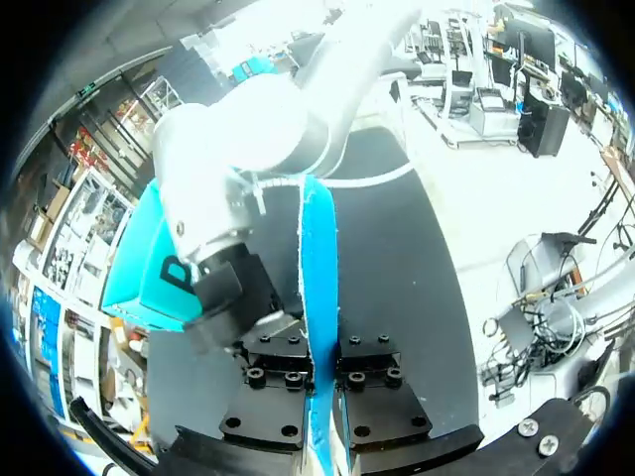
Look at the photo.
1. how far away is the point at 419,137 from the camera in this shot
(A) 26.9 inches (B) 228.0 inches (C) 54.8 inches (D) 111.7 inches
(C)
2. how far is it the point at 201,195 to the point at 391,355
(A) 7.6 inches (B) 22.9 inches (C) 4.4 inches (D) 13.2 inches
(A)
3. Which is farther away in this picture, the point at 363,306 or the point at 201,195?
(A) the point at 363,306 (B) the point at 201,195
(A)
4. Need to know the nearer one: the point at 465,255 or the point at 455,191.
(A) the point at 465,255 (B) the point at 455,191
(A)
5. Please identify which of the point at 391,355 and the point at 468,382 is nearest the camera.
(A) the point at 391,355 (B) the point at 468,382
(A)
